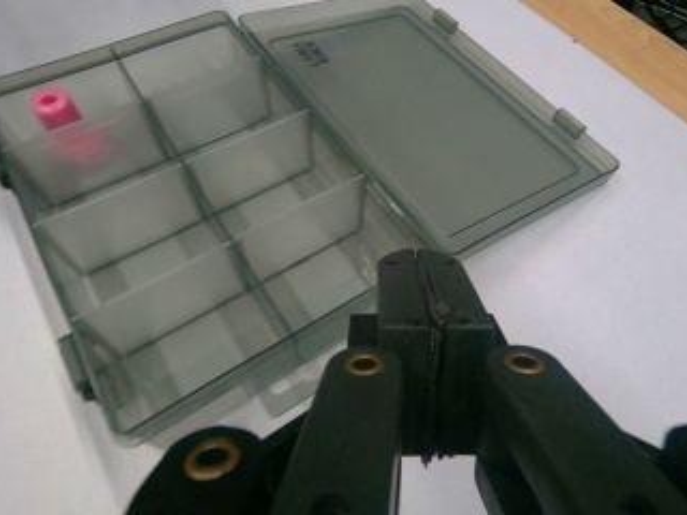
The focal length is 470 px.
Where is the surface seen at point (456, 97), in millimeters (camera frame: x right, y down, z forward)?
(72, -101, 290)

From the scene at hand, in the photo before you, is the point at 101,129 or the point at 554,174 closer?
the point at 101,129

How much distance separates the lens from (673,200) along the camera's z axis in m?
0.250

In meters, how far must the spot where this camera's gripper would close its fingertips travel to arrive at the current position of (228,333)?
0.124

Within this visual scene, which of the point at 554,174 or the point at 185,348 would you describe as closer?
the point at 185,348

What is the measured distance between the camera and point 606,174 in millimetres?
248

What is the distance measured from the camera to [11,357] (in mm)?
209

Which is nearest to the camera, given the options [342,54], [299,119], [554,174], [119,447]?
[119,447]

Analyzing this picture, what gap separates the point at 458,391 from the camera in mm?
78

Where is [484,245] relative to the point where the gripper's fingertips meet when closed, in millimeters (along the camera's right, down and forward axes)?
(56, -15, 125)

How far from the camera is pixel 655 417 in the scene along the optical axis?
19.2 cm

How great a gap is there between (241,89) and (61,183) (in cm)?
10.1

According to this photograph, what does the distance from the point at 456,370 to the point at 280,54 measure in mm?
285

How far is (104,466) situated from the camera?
0.186 meters

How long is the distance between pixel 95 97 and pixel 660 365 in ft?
1.032

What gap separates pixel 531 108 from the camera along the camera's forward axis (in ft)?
0.936

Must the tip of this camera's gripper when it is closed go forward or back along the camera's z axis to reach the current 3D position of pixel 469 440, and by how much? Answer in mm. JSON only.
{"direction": "back", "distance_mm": 32}

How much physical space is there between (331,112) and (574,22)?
9.11 inches

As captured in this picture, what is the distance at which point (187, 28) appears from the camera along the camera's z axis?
0.863 feet

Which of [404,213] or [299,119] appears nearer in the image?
[404,213]

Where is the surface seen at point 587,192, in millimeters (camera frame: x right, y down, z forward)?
(136, -37, 251)

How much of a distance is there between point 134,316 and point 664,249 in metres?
0.257

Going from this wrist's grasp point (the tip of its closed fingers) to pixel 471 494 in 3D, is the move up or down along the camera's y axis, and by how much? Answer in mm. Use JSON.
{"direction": "down", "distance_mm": 85}

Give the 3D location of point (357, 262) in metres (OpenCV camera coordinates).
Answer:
(0.007, 0.003, 0.231)

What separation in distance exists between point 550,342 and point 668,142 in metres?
0.164

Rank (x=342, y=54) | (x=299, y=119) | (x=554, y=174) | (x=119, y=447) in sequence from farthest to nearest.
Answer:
(x=342, y=54)
(x=554, y=174)
(x=299, y=119)
(x=119, y=447)

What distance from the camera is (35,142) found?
0.218 m
